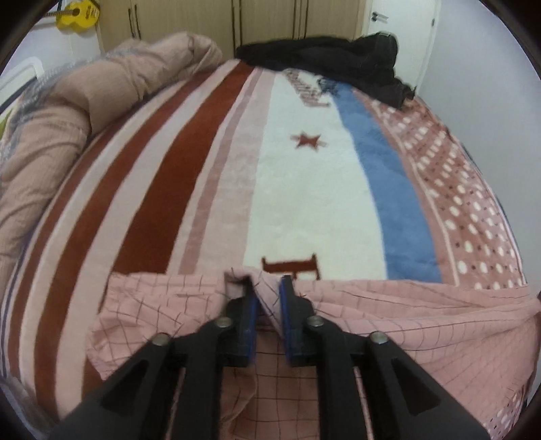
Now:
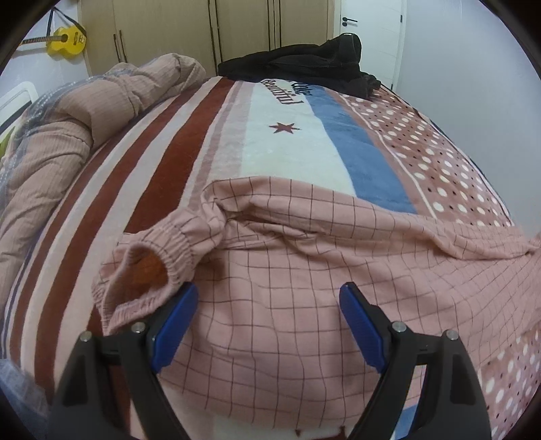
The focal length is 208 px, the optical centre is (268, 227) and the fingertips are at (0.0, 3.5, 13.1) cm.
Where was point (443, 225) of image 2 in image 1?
[462, 296]
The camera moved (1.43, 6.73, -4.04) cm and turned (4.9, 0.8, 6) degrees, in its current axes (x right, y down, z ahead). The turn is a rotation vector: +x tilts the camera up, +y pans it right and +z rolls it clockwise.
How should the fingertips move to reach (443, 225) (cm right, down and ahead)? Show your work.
Match in image 1: (462, 296)
Lens distortion: too large to triangulate
Depth by eye ≈ 17.5 cm
Right of the camera ≈ 20.1 cm
Down from the camera ≈ -0.2 cm
From the fingertips = (right, down, depth) − fingertips = (20.1, -0.2, 17.5) − (0.0, 3.5, 13.1) = (20.1, -3.7, 4.4) cm
Between the fingers? no
